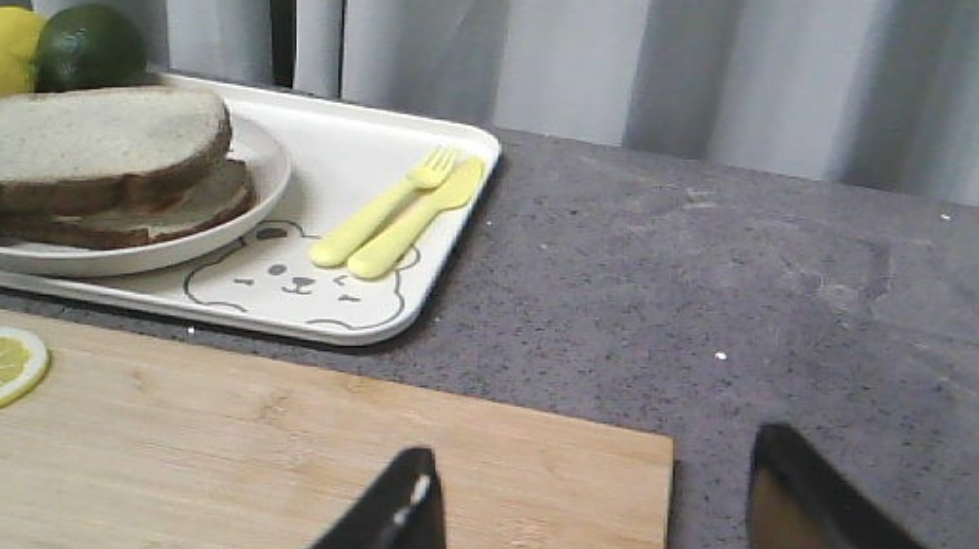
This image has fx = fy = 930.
Say whether the arm needs to shift left or right to align with the tray at (x=259, y=282).
left

Does the TCP fall short of the tray at (x=259, y=282) after 730mm along its heading?
no

